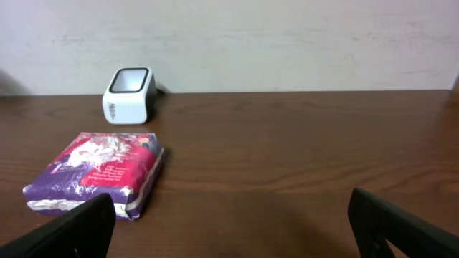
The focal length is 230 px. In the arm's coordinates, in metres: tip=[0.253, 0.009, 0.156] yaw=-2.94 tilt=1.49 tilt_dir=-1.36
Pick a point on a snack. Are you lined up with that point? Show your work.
Snack: pixel (107, 163)
Going straight down, the gripper lands: below the picture
Gap right in the picture ≈ -0.149 m
Gap up in the picture ≈ 0.155 m
Picture right, in the arm's axes = (cos(yaw), sin(yaw)) = (cos(-2.94), sin(-2.94)) = (-0.980, -0.200)
Picture up, in the arm's axes = (-sin(yaw), cos(yaw)) = (0.200, -0.980)
Move = gap right × picture right + gap up × picture up = -0.149 × (-0.980, -0.200) + 0.155 × (0.200, -0.980) = (0.177, -0.122) m
New position = tip + move = (0.253, 0.009) + (0.177, -0.122) = (0.430, -0.113) m
Length of the move = √(0.177² + (-0.122)²) = 0.215 m
Lined up (within 0.02 m)? 0.215 ≥ 0.02, so no
